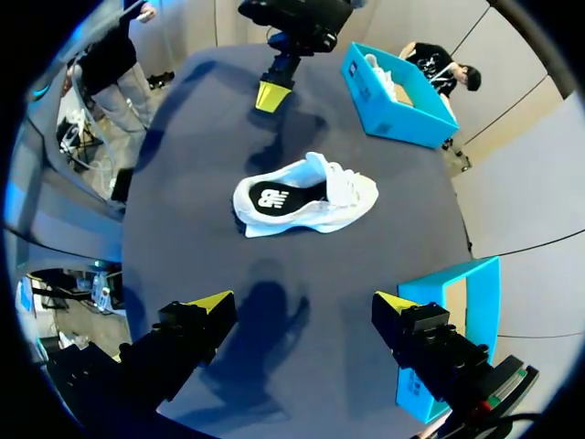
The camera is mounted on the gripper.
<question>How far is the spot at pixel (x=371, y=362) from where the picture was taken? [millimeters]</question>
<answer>About 339mm.</answer>
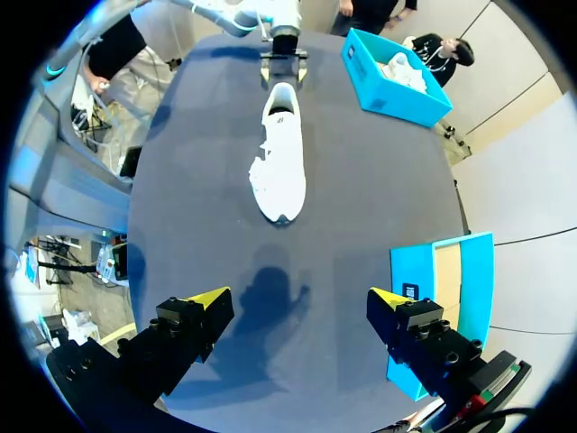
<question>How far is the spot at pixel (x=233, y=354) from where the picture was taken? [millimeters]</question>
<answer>About 320mm.</answer>
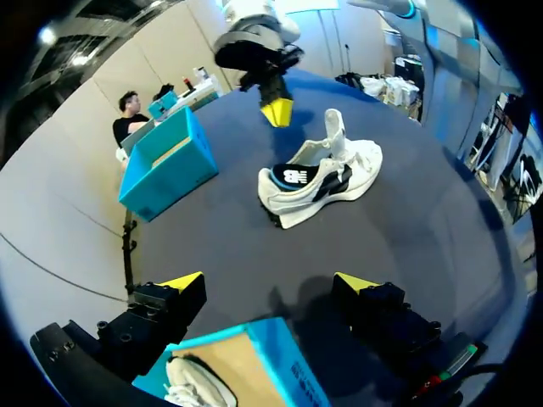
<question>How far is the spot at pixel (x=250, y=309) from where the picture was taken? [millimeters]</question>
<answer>About 294mm.</answer>
